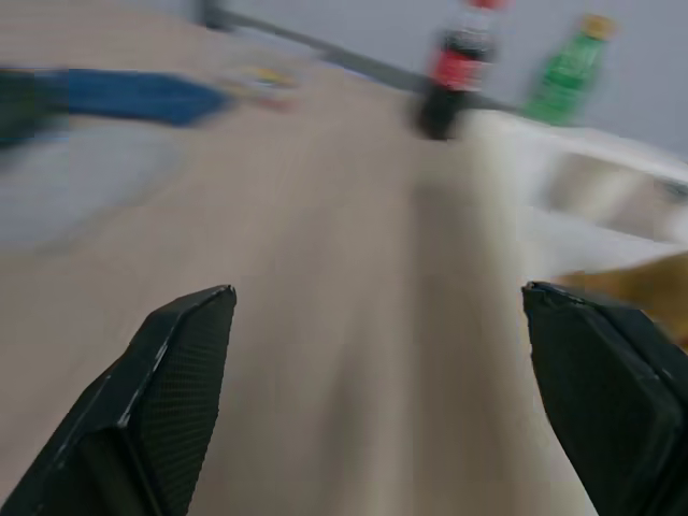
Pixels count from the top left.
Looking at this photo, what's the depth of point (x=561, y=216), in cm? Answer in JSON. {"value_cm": 33.7}
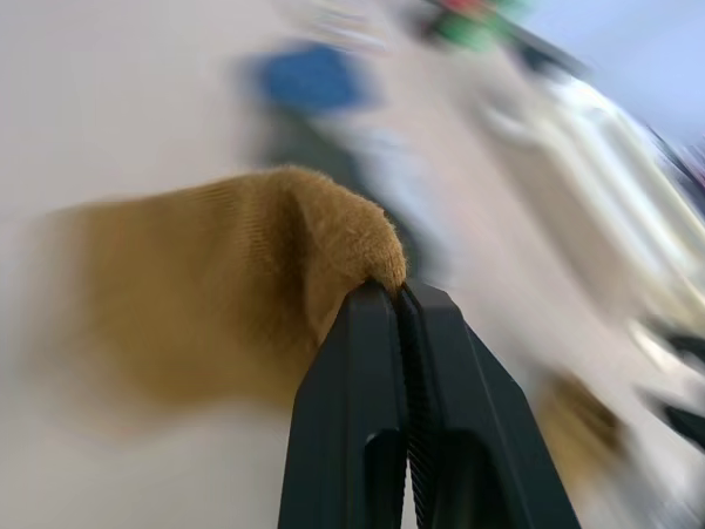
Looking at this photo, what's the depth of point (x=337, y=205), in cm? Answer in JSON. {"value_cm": 9.6}
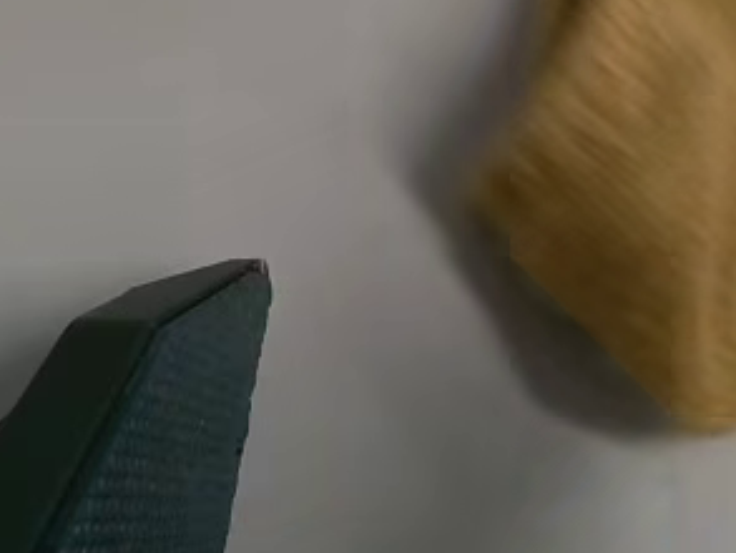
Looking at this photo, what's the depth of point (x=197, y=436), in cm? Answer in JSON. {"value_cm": 8.5}
